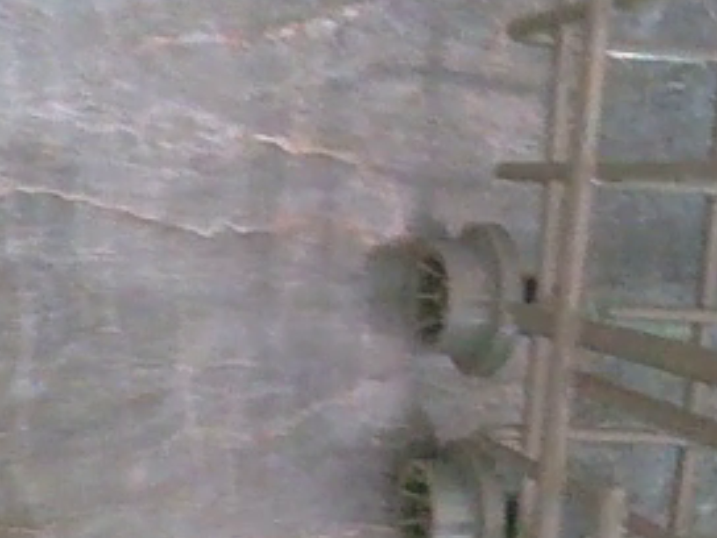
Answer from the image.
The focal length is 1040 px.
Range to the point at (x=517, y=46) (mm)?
266
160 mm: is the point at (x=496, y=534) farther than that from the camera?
Yep.
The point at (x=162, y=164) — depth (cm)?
24.0
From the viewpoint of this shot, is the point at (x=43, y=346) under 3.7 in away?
Nope.
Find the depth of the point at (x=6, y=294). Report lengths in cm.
23.0
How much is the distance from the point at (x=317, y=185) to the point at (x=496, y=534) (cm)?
9.2
